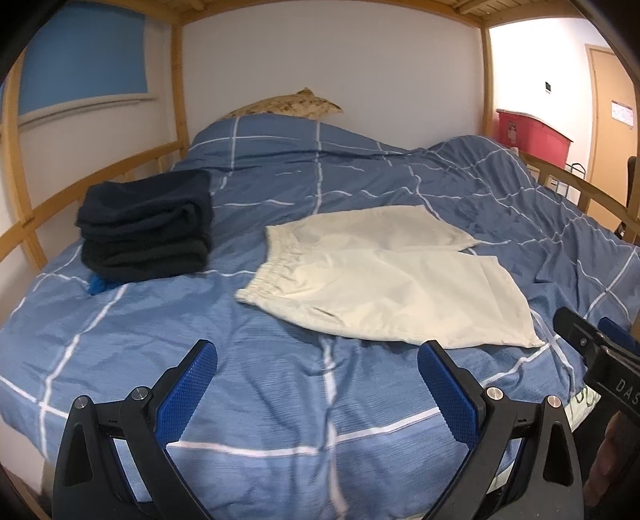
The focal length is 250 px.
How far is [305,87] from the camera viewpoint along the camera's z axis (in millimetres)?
1051

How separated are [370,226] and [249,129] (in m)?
0.68

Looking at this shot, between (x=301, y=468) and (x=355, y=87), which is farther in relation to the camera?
(x=355, y=87)

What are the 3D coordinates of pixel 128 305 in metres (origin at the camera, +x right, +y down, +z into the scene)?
(-0.277, 0.049, 0.280)

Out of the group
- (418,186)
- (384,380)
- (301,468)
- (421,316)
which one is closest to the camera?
(301,468)

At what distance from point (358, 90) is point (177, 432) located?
4.791ft

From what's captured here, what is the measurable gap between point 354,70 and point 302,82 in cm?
29.6

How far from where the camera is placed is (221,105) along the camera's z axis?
1086 mm

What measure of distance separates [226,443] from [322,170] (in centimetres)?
78.1

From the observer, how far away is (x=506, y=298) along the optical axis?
27.1cm

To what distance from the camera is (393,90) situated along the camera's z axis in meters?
1.04

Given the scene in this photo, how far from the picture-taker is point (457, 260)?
0.34 metres

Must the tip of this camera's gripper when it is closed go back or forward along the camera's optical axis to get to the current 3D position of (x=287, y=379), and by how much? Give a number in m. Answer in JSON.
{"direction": "forward", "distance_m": 0.067}

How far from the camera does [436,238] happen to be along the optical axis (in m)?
0.44

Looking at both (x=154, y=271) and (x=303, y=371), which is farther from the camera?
(x=154, y=271)

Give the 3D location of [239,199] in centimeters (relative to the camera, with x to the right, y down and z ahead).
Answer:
(-20.7, -19.0, 61.1)

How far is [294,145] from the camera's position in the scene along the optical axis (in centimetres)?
87.3

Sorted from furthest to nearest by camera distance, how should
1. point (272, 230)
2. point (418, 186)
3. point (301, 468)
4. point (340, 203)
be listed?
1. point (418, 186)
2. point (340, 203)
3. point (272, 230)
4. point (301, 468)

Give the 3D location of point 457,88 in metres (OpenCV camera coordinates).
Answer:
(0.837, -1.094, 0.981)

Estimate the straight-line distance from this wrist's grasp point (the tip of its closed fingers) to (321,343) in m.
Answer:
0.13

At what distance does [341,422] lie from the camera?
0.17 m

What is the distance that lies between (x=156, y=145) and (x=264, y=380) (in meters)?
1.38

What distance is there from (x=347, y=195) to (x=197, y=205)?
40.0cm

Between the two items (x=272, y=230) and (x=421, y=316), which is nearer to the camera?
(x=421, y=316)

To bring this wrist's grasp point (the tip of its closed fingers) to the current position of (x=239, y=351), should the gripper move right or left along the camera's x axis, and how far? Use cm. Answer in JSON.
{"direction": "left", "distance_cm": 7.7}

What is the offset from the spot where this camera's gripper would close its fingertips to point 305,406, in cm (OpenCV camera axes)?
(-1.0, 7.8, 5.2)

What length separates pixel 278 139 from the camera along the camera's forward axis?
0.85 m
